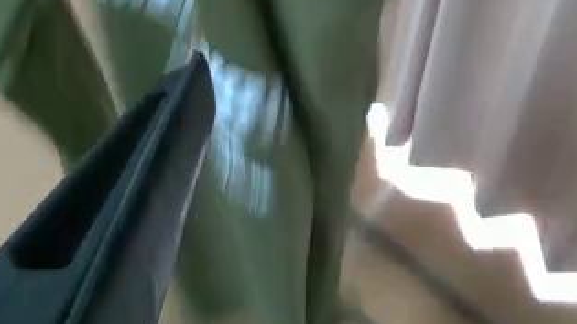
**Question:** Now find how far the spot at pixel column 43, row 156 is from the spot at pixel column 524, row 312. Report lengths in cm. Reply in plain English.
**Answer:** Looks like 104 centimeters.

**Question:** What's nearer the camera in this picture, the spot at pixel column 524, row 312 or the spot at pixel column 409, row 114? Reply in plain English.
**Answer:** I'd say the spot at pixel column 524, row 312.

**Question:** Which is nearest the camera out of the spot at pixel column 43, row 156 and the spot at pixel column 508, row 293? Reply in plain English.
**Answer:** Pretty sure it's the spot at pixel column 508, row 293.

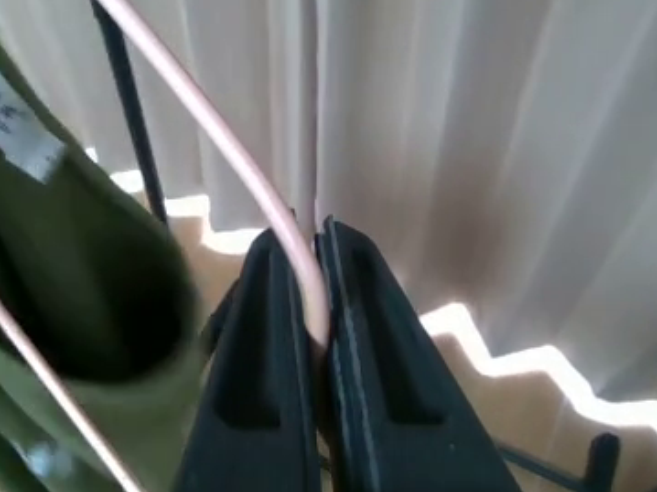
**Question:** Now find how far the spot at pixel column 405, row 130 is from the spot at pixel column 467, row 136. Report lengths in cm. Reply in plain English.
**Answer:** Looks like 9 centimeters.

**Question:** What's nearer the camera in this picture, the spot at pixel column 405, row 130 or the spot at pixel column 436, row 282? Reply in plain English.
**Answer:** I'd say the spot at pixel column 405, row 130.

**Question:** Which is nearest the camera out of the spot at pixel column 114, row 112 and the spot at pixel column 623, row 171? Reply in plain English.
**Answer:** Pretty sure it's the spot at pixel column 623, row 171.

